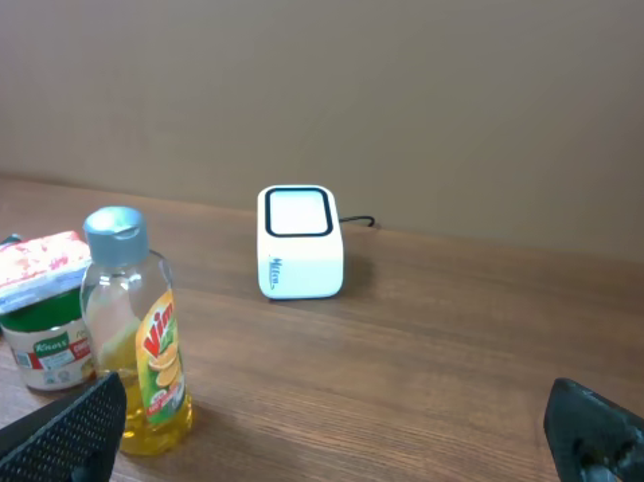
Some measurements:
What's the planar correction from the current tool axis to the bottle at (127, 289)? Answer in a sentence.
In gripper coordinates, pointing the fingers straight at the bottle at (127, 289) calls for a shift of 11.8 centimetres left and 5.5 centimetres down.
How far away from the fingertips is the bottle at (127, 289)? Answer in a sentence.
The bottle at (127, 289) lies roughly 18.9 centimetres from the fingertips.
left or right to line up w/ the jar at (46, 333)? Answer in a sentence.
The lateral correction needed for the jar at (46, 333) is to the left.
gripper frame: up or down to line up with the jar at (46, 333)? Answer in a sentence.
In the tool frame, pointing straight at the jar at (46, 333) requires the gripper to move down.
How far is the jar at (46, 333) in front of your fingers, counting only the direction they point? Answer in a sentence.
Along the tool axis, the jar at (46, 333) sits beyond the tool tip by 17.8 centimetres.
